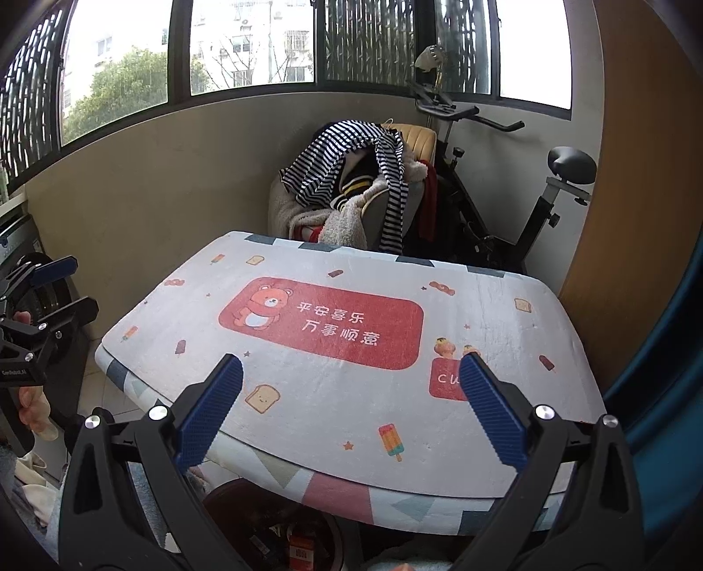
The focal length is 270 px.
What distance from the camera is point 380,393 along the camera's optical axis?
1.164ft

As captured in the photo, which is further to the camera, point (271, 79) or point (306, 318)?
point (271, 79)

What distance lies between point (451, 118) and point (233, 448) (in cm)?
107.6

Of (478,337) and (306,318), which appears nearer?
(478,337)

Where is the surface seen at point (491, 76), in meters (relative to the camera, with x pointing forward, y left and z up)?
(1.031, -0.785, 1.153)

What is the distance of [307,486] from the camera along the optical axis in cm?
24.6

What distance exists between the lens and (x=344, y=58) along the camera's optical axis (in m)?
1.164

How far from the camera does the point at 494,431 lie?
2.87 inches

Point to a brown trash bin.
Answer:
(273, 527)

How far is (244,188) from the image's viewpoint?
1.138m

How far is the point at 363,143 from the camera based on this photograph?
870 millimetres

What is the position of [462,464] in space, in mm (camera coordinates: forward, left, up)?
(253, -135, -222)

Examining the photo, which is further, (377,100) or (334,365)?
(377,100)

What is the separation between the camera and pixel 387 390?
35.9cm

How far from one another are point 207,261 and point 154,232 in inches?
25.02

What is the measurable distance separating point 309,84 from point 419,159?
779 mm

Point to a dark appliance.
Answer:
[46, 295]

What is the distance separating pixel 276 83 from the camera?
1.092 metres

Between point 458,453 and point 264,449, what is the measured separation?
241 mm
